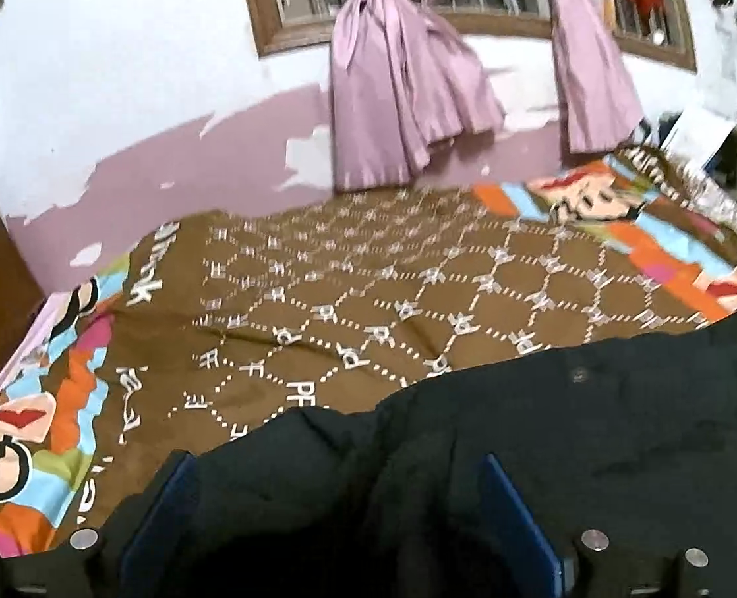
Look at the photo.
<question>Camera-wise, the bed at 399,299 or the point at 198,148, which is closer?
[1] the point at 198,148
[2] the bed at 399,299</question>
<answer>[2] the bed at 399,299</answer>
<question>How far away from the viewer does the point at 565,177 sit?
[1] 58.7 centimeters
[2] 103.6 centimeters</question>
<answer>[2] 103.6 centimeters</answer>
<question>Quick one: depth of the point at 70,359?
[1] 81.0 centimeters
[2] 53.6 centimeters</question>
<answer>[2] 53.6 centimeters</answer>
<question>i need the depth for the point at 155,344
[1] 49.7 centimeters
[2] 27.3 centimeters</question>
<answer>[1] 49.7 centimeters</answer>
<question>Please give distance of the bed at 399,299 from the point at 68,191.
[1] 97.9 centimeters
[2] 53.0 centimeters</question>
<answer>[1] 97.9 centimeters</answer>
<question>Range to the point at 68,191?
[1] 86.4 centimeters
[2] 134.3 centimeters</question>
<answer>[1] 86.4 centimeters</answer>
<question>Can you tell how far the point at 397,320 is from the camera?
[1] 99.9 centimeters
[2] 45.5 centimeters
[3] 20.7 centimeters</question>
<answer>[2] 45.5 centimeters</answer>
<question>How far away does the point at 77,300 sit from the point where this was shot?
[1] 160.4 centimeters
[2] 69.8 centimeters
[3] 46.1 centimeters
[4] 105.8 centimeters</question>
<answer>[2] 69.8 centimeters</answer>
